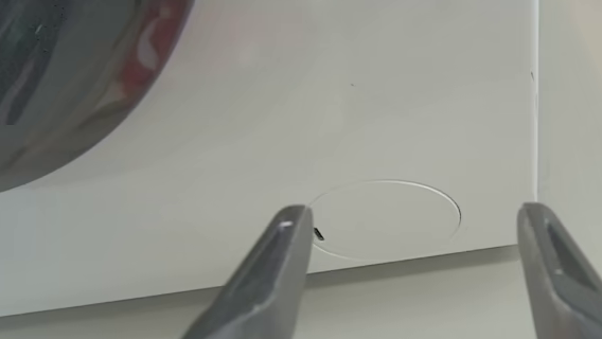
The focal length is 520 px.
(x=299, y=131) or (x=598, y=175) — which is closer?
(x=299, y=131)

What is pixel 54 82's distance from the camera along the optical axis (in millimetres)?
263

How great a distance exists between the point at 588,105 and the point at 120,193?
0.444m

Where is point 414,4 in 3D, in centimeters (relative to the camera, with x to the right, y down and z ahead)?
(5.5, -8.1, 25.4)

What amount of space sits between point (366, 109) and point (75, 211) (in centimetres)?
21.9

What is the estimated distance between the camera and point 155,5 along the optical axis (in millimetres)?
232

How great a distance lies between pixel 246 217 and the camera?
1.300 ft

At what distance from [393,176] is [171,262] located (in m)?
0.203

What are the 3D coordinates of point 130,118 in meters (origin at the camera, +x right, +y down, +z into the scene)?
(-0.092, -0.028, 0.325)

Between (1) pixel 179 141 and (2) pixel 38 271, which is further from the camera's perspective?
(2) pixel 38 271

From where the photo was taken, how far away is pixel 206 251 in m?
0.433

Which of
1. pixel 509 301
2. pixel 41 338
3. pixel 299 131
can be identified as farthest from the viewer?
pixel 41 338

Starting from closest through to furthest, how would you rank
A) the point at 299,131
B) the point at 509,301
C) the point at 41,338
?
the point at 299,131 → the point at 509,301 → the point at 41,338

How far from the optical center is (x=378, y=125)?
1.035 feet

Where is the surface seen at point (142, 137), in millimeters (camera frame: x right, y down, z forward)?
(-90, -18, 338)

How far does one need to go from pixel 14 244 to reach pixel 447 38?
35.3 cm

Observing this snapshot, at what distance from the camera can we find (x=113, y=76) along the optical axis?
0.256 m

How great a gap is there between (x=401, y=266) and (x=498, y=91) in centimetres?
22.2

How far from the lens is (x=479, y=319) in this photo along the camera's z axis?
40.3cm

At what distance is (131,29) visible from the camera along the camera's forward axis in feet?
0.788

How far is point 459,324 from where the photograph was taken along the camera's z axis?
407 millimetres
